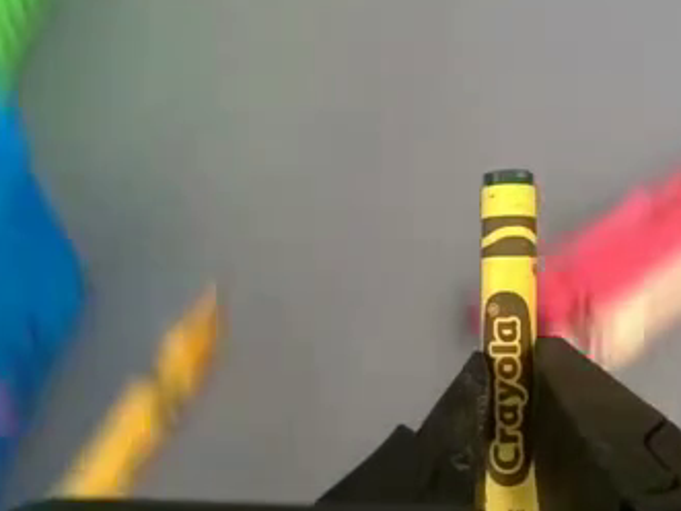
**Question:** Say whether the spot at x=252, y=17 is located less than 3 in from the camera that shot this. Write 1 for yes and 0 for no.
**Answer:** 0

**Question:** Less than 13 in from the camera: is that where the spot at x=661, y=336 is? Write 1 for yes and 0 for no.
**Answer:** 1

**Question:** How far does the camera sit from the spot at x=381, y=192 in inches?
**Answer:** approximately 7 in

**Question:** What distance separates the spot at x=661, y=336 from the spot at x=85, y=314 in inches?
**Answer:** approximately 5 in

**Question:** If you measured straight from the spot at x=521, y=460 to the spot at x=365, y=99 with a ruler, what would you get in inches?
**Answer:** approximately 5 in

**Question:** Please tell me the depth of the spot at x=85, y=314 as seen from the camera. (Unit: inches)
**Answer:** approximately 6 in

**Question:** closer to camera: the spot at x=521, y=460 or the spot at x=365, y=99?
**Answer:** the spot at x=521, y=460

